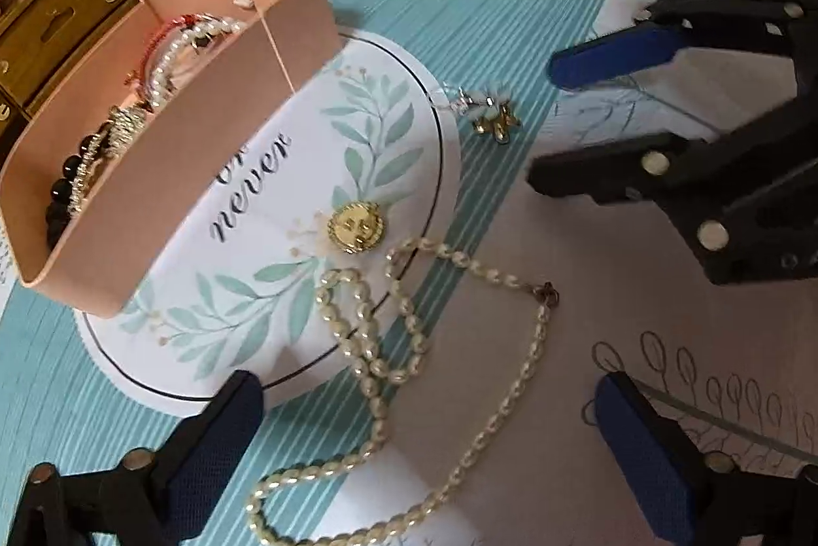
If the camera photo were rotated 180 degrees, which side of the flower brooch seen at x=488, y=112 would the gold round brooch seen at x=356, y=228 appear on: right or left? Answer in JSON.
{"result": "right"}
After a 90-degree counterclockwise rotation of the image, is the flower brooch seen at x=488, y=112 positioned below or above the gold round brooch seen at x=356, y=228? Answer in JSON.
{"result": "above"}
